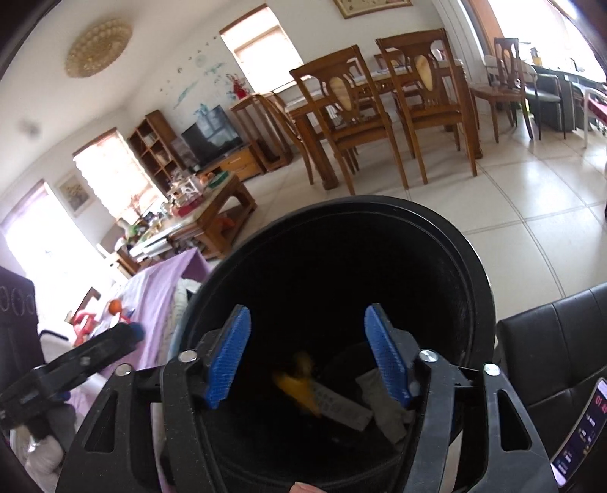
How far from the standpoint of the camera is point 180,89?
2.627m

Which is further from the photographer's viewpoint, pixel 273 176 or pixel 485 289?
pixel 273 176

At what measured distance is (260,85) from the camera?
2.623m

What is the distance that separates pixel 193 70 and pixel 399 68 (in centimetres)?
313.1

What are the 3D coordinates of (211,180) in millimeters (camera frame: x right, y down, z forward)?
(-846, -665, 1952)

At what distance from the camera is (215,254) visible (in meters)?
1.827

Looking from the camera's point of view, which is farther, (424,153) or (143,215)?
(143,215)

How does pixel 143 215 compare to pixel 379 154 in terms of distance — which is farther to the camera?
pixel 143 215

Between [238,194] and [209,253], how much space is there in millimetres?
652

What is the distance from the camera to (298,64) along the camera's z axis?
2378 mm

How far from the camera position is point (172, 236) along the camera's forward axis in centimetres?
172.5

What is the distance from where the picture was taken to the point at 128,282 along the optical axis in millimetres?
455

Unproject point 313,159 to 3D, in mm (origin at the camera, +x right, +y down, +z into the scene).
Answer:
(75, -746, 1758)

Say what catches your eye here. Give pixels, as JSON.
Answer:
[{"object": "phone screen", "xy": [584, 428]}]

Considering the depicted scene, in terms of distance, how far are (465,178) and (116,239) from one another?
4.000 m

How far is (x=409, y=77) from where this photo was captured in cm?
99.0

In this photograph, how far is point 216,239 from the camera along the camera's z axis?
176.3cm

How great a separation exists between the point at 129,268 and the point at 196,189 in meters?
1.437
